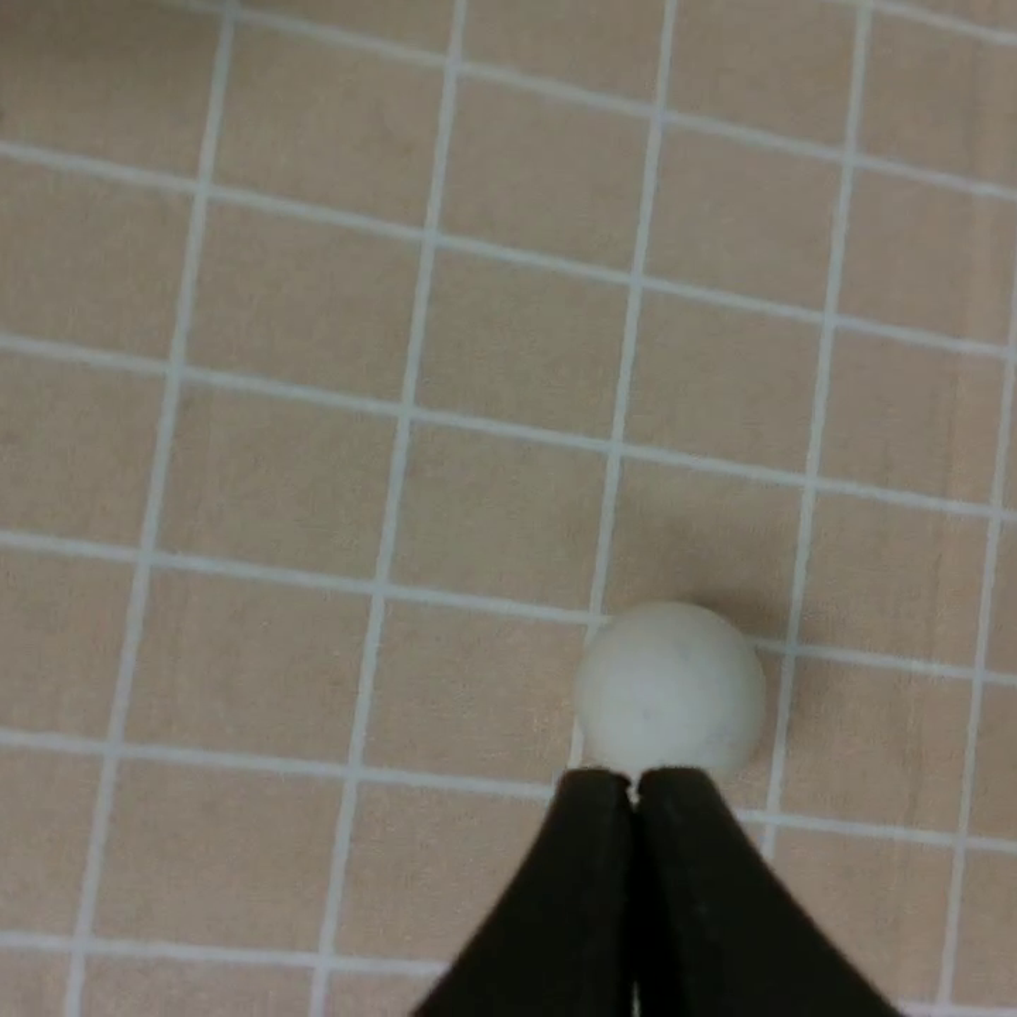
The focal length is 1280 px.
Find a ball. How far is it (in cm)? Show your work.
Pixel: (668, 673)
Endpoints: (575, 691), (766, 688)
Size in the image = sqrt((766 - 575)^2 + (691 - 688)^2) = 191 px
Physical size: about 3.9 cm
Depth = focal length * physical size / size in the image = 1280 * 3.9 / 191 = 26.1 cm
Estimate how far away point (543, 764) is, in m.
0.287
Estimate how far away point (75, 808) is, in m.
0.262
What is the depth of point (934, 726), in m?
0.312
